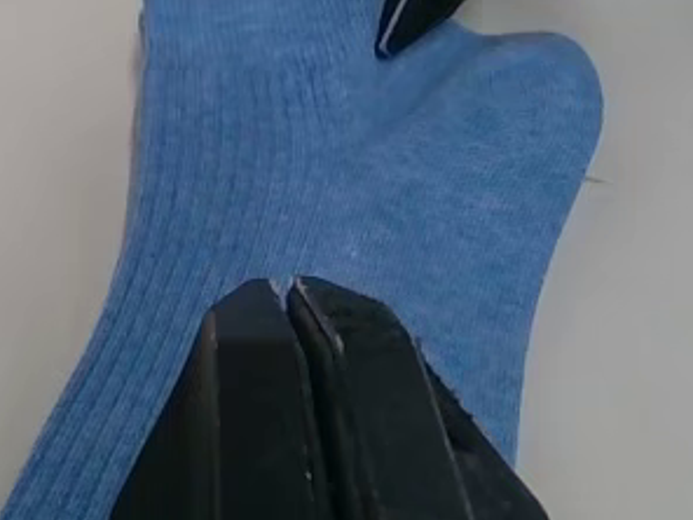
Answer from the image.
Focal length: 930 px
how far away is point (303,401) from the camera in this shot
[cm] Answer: 7.0
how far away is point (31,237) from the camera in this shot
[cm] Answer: 18.3
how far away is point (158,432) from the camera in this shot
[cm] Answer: 7.2
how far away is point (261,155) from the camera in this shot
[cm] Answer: 18.0
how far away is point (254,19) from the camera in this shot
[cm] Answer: 20.3
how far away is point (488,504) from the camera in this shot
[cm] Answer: 6.7
